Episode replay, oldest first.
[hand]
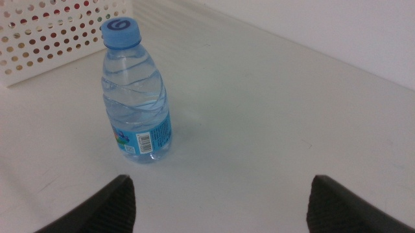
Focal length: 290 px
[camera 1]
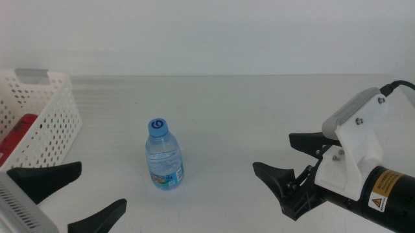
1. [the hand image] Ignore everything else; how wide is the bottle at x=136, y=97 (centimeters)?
6.0
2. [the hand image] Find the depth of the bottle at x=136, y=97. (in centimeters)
28.2
